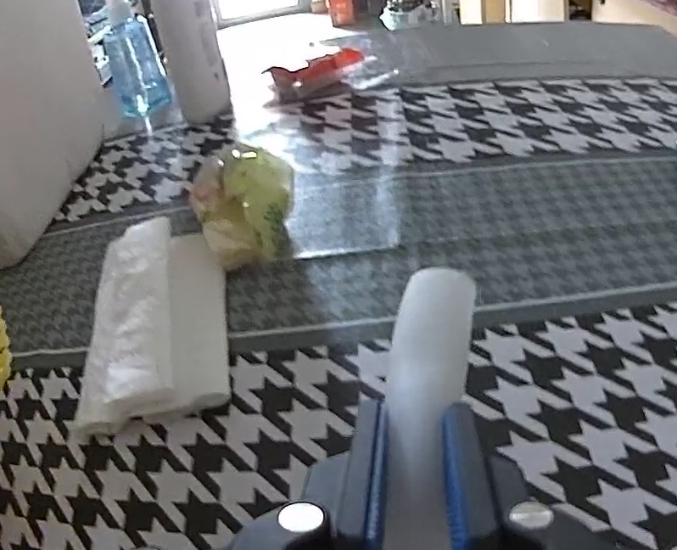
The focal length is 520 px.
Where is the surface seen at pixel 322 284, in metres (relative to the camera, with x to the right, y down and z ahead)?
(-0.007, 0.004, 0.224)

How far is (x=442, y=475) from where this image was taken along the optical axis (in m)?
0.112

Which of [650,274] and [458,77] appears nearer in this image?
[650,274]

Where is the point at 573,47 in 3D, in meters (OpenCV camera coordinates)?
(0.208, -0.211, 0.407)

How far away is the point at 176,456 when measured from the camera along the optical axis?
0.172 meters

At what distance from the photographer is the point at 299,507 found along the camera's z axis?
80 mm

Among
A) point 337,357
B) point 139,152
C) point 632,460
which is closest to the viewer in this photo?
point 632,460

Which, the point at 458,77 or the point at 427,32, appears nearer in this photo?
the point at 458,77

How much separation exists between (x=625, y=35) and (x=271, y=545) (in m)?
0.548

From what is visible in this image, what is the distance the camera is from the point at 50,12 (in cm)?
29.6

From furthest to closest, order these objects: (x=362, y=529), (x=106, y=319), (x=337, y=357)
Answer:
(x=106, y=319) > (x=337, y=357) > (x=362, y=529)

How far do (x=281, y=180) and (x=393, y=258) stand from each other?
62 mm

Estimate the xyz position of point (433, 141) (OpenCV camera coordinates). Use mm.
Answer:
(56, -80, 301)

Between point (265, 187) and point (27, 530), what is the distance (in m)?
0.177

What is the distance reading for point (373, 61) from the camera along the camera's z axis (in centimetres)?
38.3

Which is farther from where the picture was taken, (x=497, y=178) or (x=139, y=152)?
(x=139, y=152)

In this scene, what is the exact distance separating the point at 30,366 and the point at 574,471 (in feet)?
0.778

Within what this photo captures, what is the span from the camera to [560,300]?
0.193m

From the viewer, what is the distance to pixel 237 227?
0.237 meters

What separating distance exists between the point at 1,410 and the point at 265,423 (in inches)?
5.39

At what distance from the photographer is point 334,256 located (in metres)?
0.237

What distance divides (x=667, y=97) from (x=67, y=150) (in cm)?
44.4

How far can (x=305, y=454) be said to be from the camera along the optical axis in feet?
0.540
